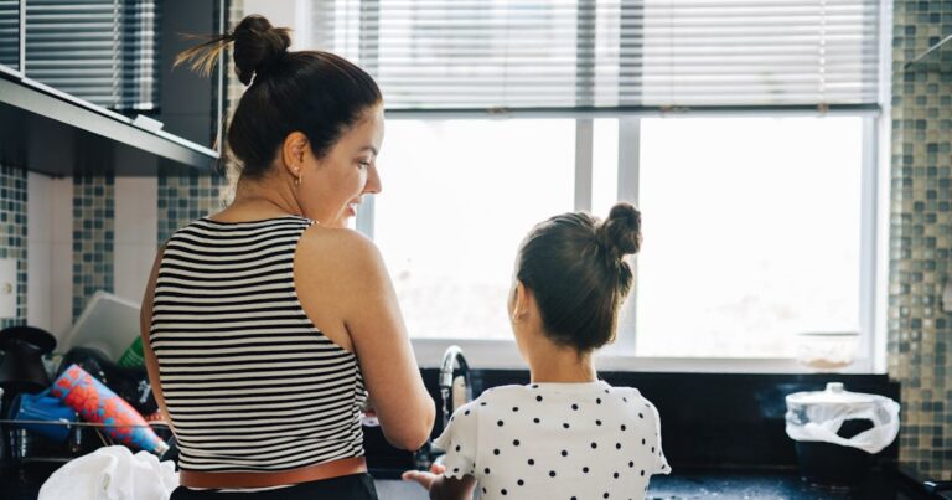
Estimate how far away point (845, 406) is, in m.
1.742
